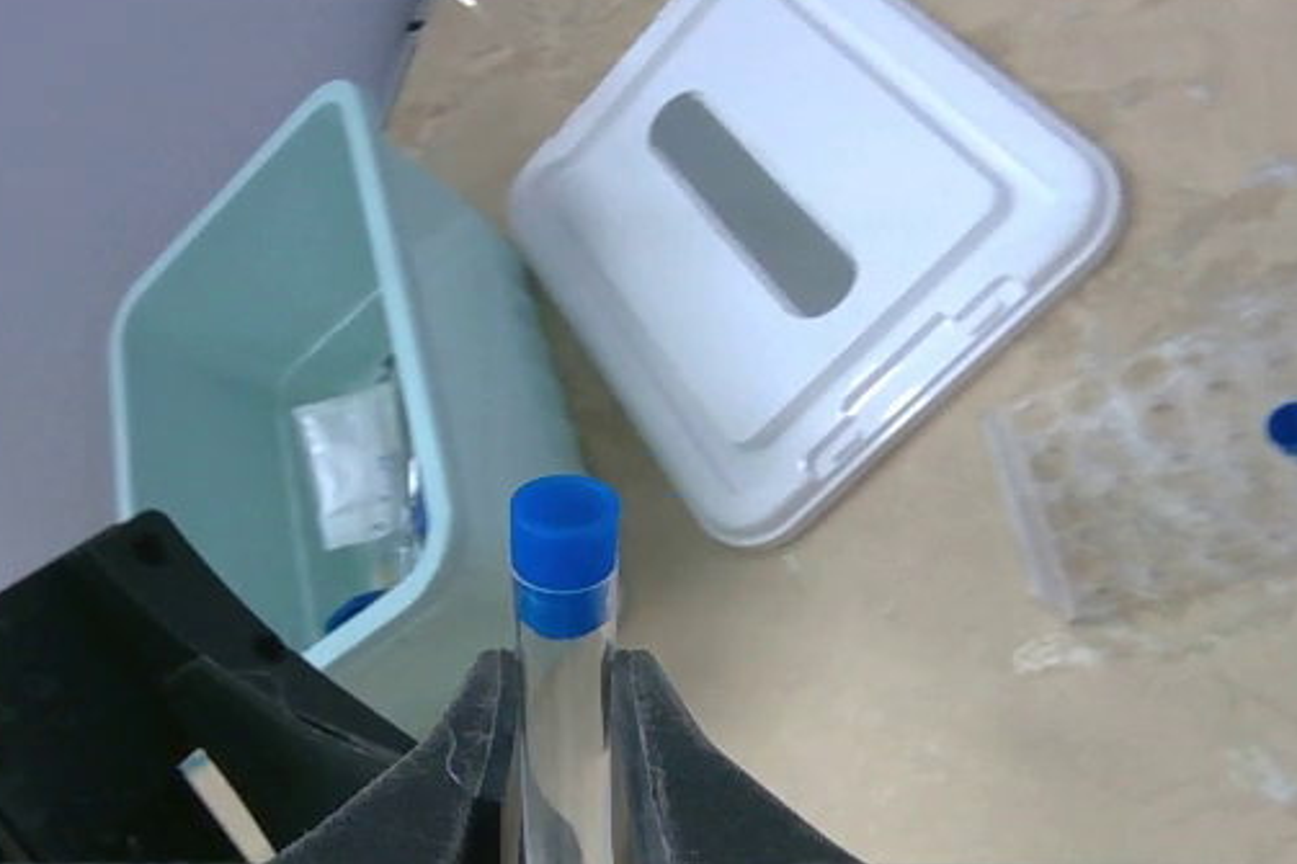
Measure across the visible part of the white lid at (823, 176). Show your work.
True span: about 21.1 cm
Opposite edges: (607, 374), (965, 47)
Apparent span = sqrt((965 - 607)^2 + (374 - 47)^2) = 485 px
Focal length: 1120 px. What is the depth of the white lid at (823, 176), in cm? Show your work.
Distance from the camera = focal length * true span / apparent span = 1120 * 21.1 / 485 = 48.7 cm
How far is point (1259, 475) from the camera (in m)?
0.37
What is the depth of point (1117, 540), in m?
0.40
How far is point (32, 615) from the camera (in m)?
0.22
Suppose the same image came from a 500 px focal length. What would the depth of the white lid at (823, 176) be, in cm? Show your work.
Distance from the camera = focal length * true span / apparent span = 500 * 21.1 / 485 = 21.8 cm
